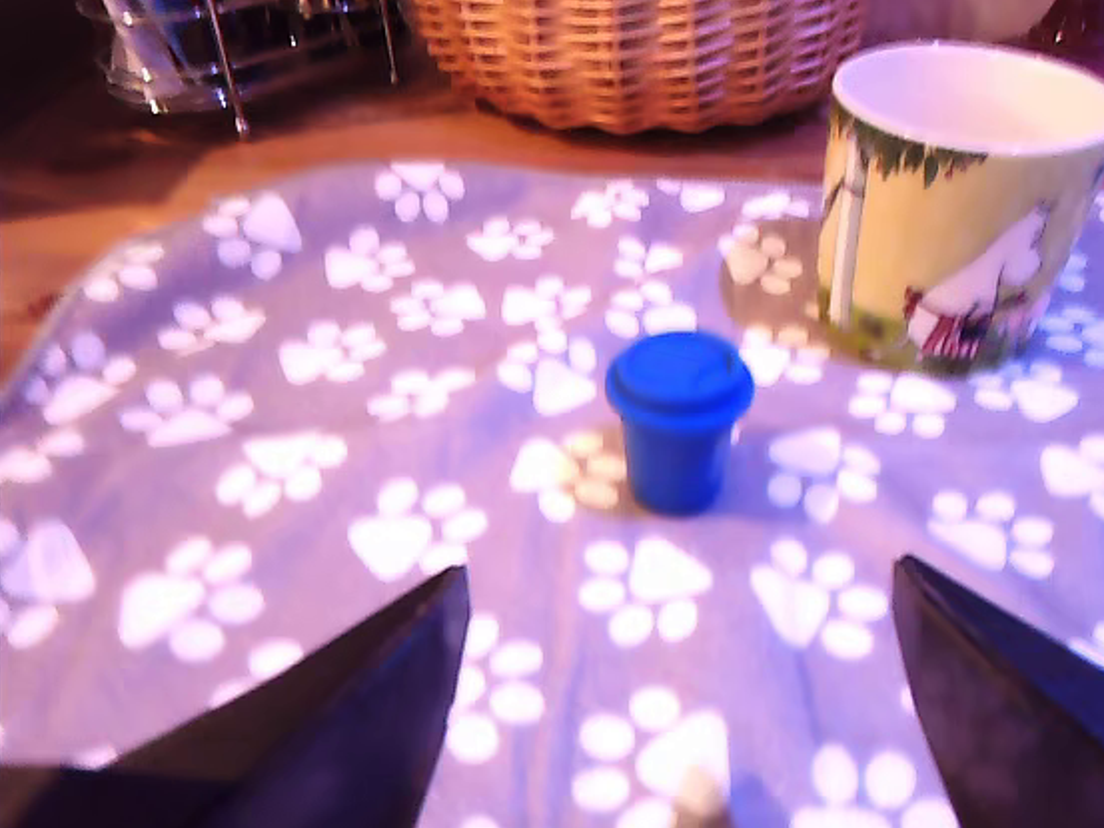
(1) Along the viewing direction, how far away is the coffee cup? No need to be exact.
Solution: Approximately 24 cm.
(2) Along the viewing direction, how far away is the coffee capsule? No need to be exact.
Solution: Approximately 21 cm.
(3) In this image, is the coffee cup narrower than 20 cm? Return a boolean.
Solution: True
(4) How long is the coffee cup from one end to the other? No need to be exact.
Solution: Around 11 cm, longest side.
